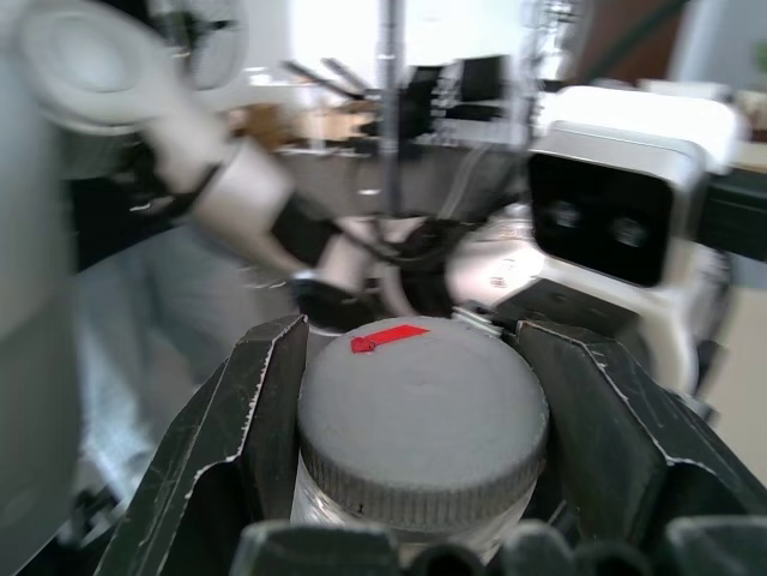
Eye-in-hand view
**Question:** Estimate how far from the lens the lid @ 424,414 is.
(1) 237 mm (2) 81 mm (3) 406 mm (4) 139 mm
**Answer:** 2

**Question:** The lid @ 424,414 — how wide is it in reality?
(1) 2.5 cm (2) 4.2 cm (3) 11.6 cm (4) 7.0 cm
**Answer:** 2

